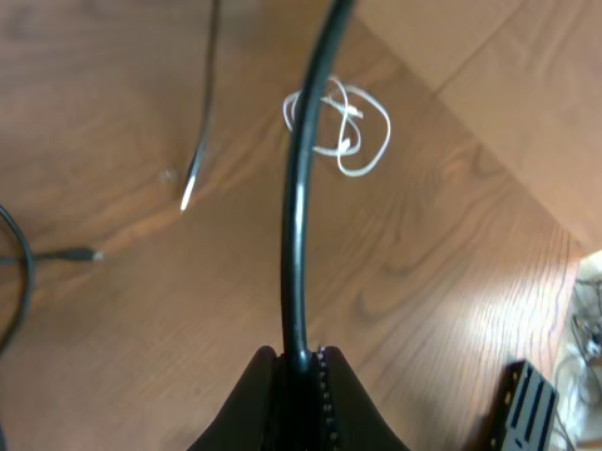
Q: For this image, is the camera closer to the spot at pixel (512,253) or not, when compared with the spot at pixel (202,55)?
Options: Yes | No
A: No
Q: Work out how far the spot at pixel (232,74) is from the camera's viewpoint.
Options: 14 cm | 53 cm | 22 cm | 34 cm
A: 53 cm
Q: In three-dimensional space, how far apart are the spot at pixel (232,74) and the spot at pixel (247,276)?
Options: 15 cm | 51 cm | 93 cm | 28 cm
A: 28 cm
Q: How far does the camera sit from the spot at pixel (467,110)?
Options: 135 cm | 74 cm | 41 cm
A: 74 cm
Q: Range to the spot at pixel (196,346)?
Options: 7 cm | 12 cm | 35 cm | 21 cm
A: 35 cm
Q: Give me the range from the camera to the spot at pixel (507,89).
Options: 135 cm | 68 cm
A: 68 cm
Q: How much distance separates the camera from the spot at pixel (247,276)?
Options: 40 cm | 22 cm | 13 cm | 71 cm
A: 40 cm
